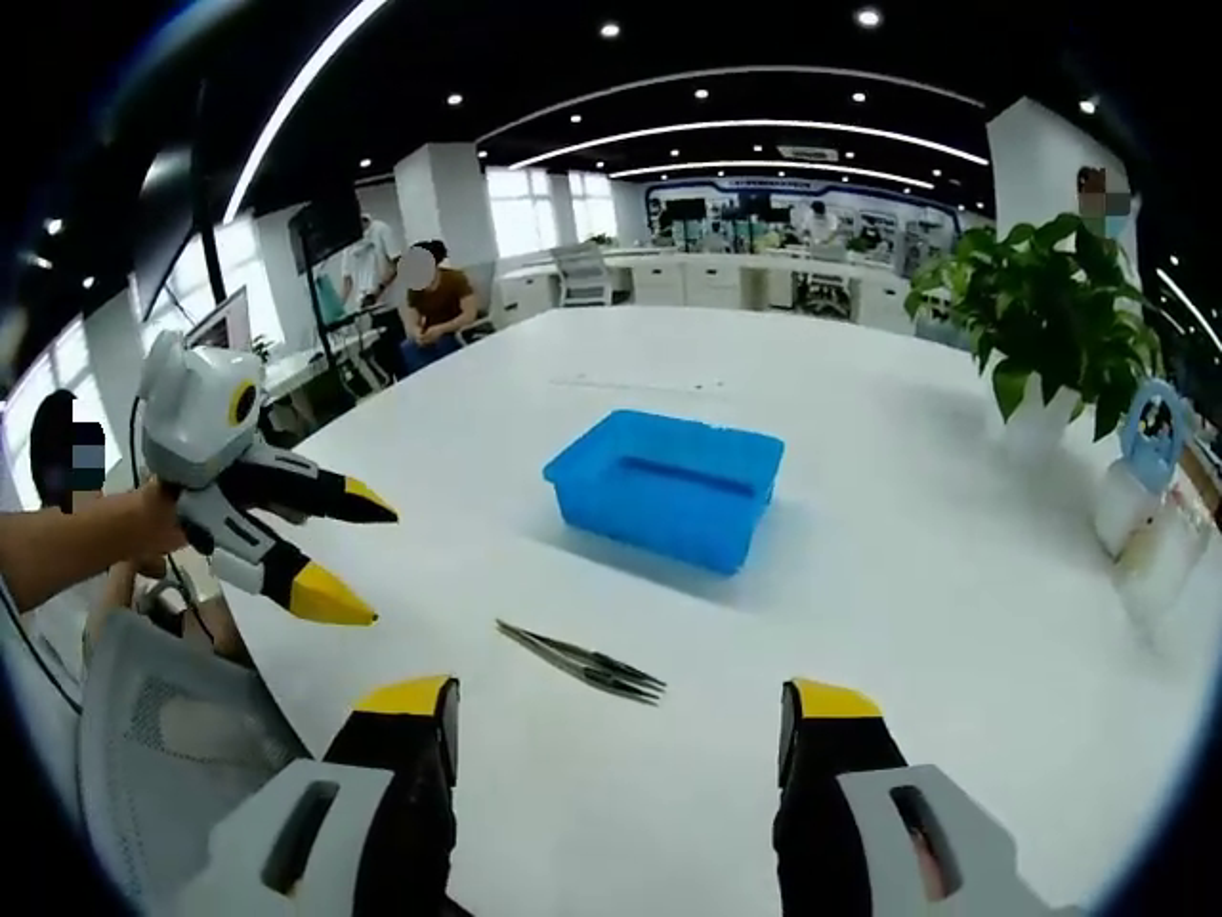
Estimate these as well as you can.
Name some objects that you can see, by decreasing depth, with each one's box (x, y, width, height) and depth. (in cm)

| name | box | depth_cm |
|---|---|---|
| computer monitor | [664, 199, 42, 23] | 423.4 |
| computer monitor | [739, 191, 32, 31] | 399.7 |
| white office cabinet | [502, 273, 56, 50] | 316.5 |
| gray mesh chair | [552, 243, 61, 65] | 273.9 |
| white office cabinet | [632, 264, 53, 42] | 250.6 |
| white office cabinet | [684, 262, 61, 47] | 236.3 |
| gray mesh chair | [915, 315, 57, 37] | 228.9 |
| gray mesh chair | [456, 262, 40, 84] | 204.1 |
| white office cabinet | [855, 277, 60, 59] | 185.1 |
| computer monitor | [288, 185, 77, 90] | 118.1 |
| blue plastic bin | [544, 411, 241, 164] | 35.7 |
| black tweezers | [496, 619, 170, 86] | 22.7 |

